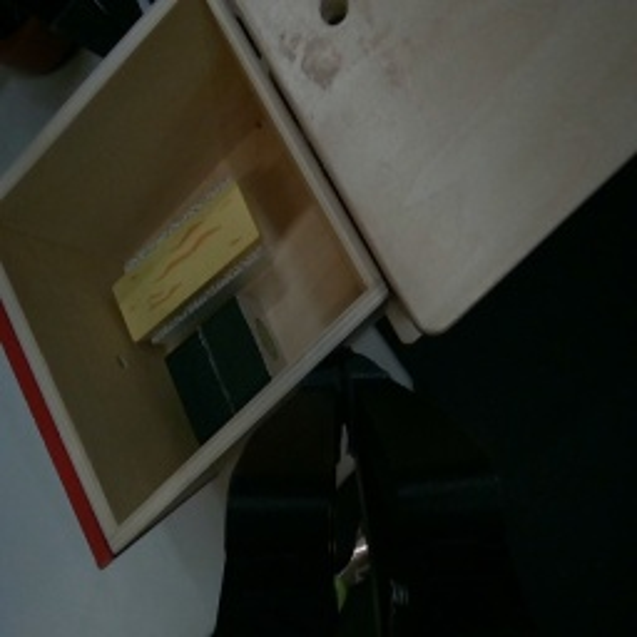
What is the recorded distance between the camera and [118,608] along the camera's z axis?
21.5 cm

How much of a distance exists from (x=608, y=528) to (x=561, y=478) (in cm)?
2.8

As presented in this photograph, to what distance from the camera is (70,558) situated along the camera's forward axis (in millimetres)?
220

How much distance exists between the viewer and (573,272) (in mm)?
205

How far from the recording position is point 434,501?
0.232 feet

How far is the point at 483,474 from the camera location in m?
0.073

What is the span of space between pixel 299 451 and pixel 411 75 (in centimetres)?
7.5

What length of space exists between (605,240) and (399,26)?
6.66 inches

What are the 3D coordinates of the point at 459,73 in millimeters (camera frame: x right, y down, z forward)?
(36, -47, 98)

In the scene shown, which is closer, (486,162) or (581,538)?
(486,162)

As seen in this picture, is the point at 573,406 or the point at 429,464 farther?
the point at 573,406

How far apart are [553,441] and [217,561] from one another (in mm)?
184

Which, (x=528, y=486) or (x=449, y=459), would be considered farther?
(x=528, y=486)

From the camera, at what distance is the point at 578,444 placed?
0.655 feet

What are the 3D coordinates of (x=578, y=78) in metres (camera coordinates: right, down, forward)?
(0.063, -0.044, 0.094)

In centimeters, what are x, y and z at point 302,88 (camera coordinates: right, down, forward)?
(-0.4, -4.6, 10.2)

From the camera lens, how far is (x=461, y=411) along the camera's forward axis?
208 millimetres

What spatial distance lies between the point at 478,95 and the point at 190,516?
201 mm

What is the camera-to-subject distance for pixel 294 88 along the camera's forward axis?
0.103 meters

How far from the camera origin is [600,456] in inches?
7.77

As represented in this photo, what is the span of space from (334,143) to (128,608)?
22.0 centimetres
